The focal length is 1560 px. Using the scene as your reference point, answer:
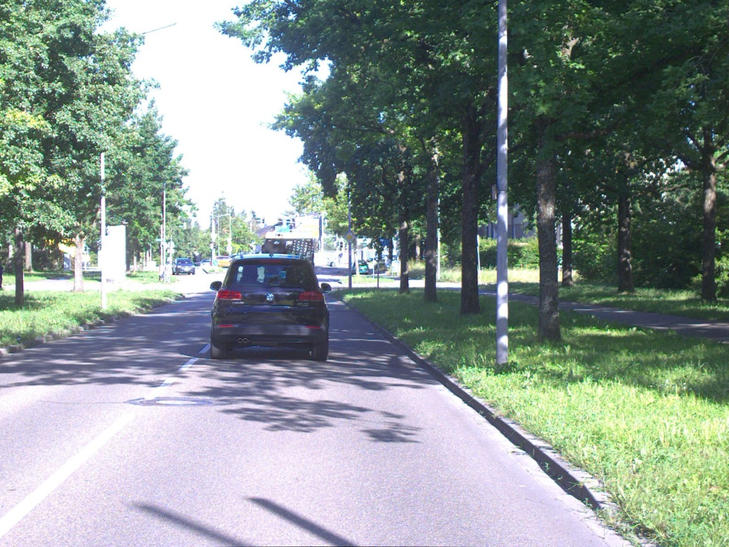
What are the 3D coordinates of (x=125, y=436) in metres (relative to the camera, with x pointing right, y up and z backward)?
(-2.12, -1.44, -13.84)

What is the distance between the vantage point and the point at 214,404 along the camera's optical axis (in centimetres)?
1749

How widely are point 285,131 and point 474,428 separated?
125ft

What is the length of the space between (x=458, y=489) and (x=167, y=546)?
2.96 m

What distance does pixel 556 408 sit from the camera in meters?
14.8

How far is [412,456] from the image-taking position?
12.9 m

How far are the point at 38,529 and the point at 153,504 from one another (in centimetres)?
124

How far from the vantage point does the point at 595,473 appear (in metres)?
10.8

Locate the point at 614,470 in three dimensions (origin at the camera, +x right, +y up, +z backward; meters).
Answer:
(1.71, -1.34, -10.75)

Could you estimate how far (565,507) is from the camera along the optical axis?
404 inches

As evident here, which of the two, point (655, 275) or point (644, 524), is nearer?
point (644, 524)

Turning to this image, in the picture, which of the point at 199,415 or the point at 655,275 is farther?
the point at 655,275

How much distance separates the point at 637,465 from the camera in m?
11.0

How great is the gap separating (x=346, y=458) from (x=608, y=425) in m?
2.18

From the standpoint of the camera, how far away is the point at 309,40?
90.4ft

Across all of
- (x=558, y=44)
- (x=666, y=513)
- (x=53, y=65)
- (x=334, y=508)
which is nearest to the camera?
(x=666, y=513)

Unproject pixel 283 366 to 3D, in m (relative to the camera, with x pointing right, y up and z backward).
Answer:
(-1.25, -1.41, -23.94)

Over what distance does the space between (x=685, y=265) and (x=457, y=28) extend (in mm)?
45147

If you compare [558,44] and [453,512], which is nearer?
[453,512]

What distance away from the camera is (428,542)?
8.85 m

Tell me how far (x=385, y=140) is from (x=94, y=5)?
55.1 feet

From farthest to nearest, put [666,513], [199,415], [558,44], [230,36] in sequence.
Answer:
[230,36], [558,44], [199,415], [666,513]

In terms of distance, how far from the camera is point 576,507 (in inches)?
408
